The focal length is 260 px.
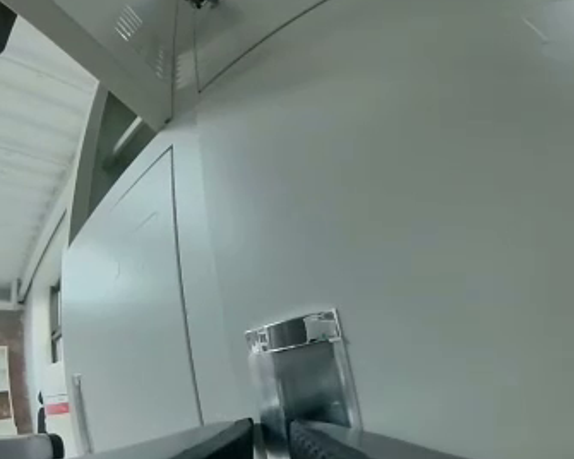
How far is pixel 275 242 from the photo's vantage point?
0.371ft

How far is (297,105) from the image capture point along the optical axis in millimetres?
130

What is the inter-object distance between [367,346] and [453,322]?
0.03 metres

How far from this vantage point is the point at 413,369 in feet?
0.23

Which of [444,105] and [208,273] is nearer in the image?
[444,105]

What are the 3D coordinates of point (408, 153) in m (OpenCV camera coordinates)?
(0.044, -0.029, 0.094)

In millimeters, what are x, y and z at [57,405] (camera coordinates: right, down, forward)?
(-1167, 799, 816)

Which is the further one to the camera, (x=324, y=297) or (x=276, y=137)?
(x=276, y=137)

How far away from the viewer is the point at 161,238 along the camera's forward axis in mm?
163

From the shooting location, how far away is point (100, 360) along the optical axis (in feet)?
0.59

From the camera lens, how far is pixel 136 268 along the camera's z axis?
0.17 meters

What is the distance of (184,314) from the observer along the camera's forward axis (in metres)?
0.13

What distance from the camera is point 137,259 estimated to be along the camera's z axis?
17.5 centimetres

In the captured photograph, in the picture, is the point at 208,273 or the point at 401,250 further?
the point at 208,273

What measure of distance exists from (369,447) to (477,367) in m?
0.04

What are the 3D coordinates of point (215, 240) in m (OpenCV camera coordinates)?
(-0.038, 0.005, 0.134)

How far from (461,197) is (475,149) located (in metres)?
0.02

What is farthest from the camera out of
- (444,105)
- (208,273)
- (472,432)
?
(208,273)

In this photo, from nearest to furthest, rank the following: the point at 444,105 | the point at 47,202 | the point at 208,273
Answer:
the point at 444,105 → the point at 208,273 → the point at 47,202

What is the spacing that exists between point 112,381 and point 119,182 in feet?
0.61

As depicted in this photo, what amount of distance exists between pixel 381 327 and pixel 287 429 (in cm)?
6.0

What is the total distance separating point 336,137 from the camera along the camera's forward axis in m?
0.11

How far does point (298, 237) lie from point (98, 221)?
0.804 feet
